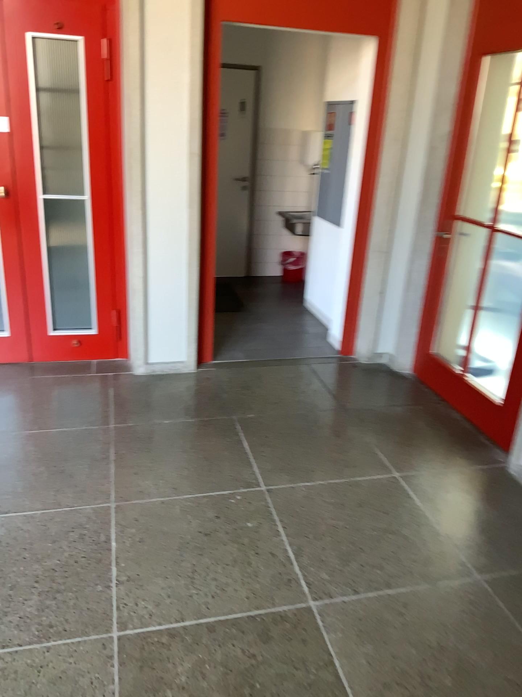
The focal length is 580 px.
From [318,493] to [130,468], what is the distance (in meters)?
0.89

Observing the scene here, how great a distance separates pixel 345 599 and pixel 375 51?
10.2 feet

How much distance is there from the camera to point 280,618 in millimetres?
1973

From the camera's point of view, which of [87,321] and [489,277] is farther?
[87,321]

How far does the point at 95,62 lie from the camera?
10.9 feet

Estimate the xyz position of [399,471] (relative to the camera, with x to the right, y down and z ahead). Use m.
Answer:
(0.69, 0.64, 2.85)

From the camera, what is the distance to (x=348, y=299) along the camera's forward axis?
4.11 meters

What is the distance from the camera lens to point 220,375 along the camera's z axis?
3.77 meters

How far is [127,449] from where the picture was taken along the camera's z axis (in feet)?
9.49

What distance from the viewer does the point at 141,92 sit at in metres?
3.18

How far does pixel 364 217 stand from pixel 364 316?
2.24 feet

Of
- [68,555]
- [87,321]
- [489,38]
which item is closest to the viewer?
[68,555]

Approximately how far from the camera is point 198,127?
3332 millimetres

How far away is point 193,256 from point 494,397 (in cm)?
197

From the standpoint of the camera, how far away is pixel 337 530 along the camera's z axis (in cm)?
240

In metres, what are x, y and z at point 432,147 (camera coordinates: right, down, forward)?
(1.05, -1.18, 3.53)

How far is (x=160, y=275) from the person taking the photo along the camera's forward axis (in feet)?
11.8

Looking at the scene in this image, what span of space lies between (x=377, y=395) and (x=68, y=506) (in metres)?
1.99

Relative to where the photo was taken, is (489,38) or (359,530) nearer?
(359,530)

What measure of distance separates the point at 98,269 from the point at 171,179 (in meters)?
0.79

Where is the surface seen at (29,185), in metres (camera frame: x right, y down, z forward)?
(-1.36, -0.92, 3.43)

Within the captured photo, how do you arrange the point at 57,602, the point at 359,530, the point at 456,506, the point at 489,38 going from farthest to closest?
the point at 489,38
the point at 456,506
the point at 359,530
the point at 57,602

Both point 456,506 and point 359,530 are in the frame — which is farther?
point 456,506
